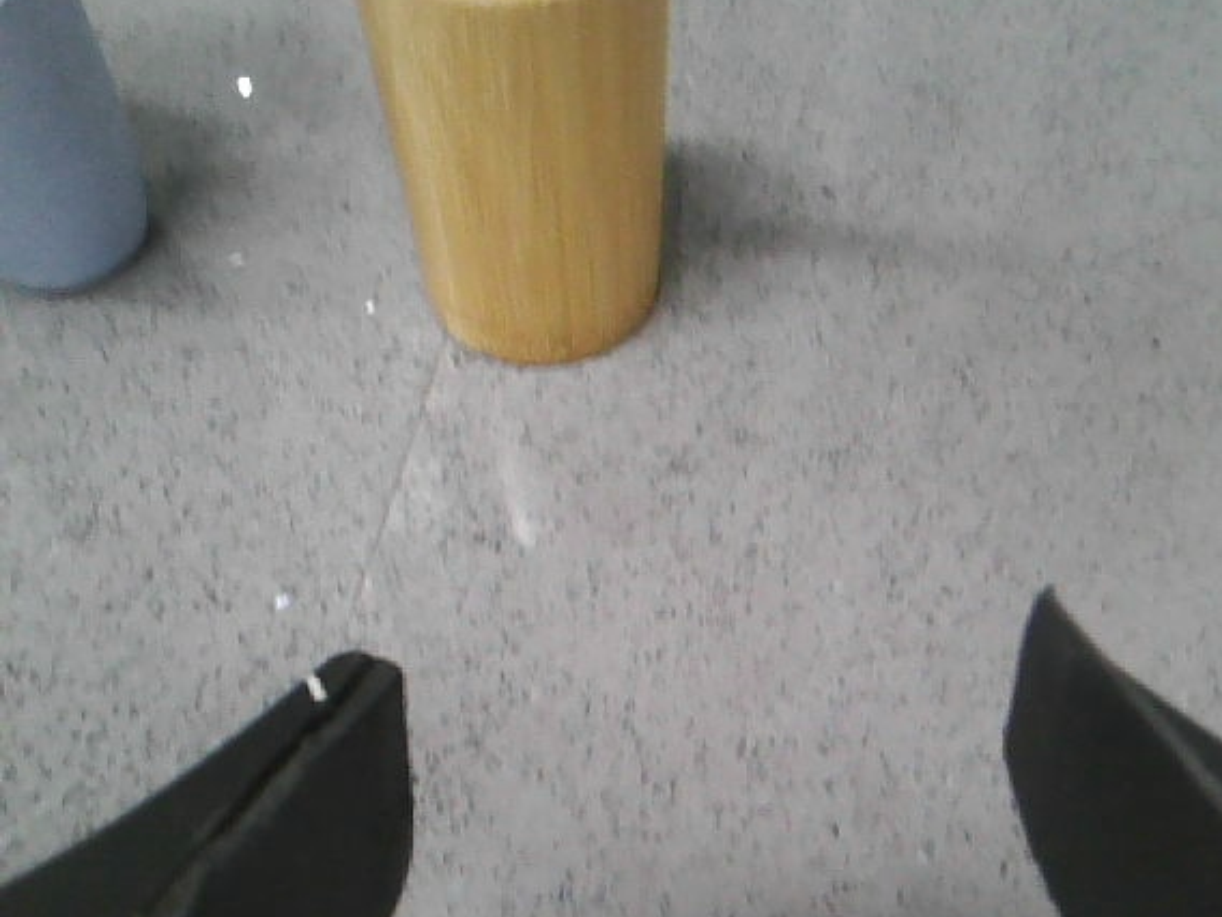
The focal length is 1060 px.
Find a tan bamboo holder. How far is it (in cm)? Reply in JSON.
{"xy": [519, 65], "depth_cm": 25.4}
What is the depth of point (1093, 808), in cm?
9.4
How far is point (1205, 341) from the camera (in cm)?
36.2
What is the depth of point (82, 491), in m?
0.316
